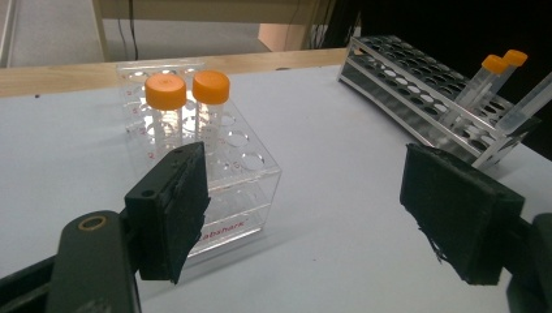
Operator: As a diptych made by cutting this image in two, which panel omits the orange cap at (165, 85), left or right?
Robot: Right.
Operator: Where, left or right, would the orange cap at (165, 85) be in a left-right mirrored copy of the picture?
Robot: Right.
